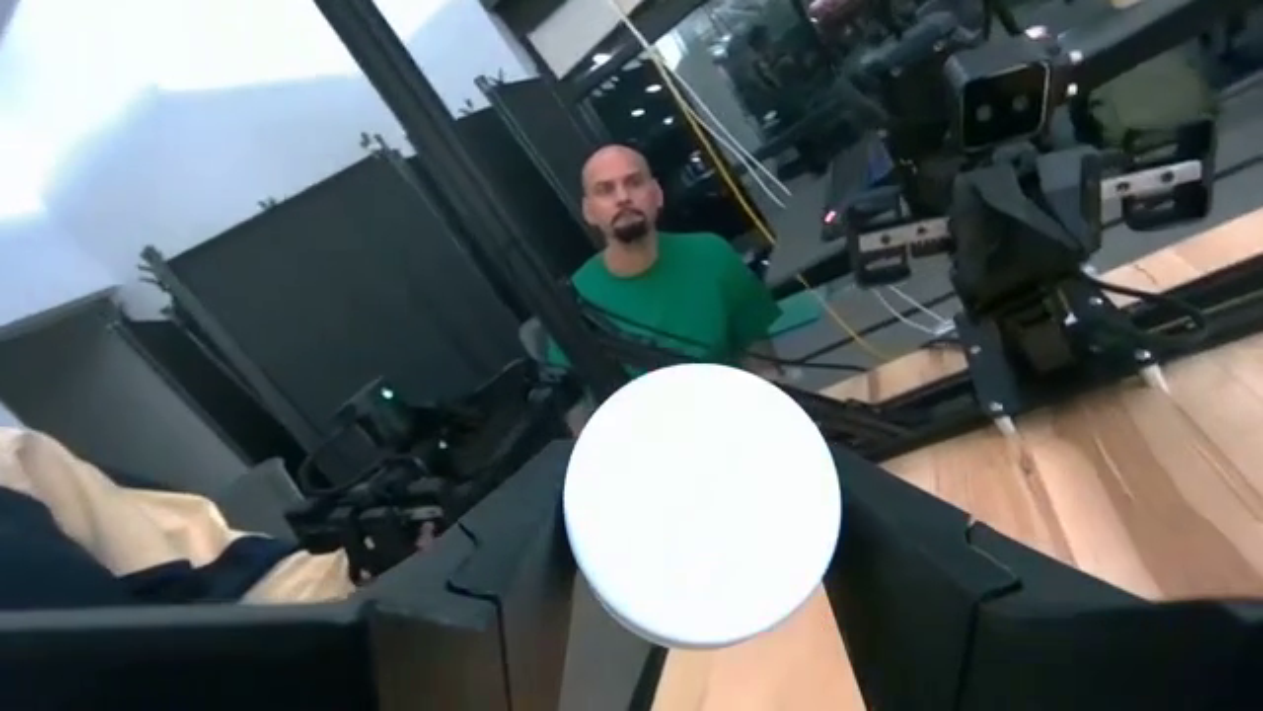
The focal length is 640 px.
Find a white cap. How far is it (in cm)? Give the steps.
Position in the image: (703, 494)
Edges: (657, 370), (746, 636)
Apparent size = √((746 - 657)² + (636 - 370)²) = 280 px
Real size ≈ 3.5 cm
Depth = focal length × real size / apparent size = 640 × 3.5 / 280 = 8.0 cm
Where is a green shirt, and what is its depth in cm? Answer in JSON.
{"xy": [695, 307], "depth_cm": 141.4}
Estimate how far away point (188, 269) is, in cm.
207.6
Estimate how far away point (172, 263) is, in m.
2.045
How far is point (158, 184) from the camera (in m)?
2.583
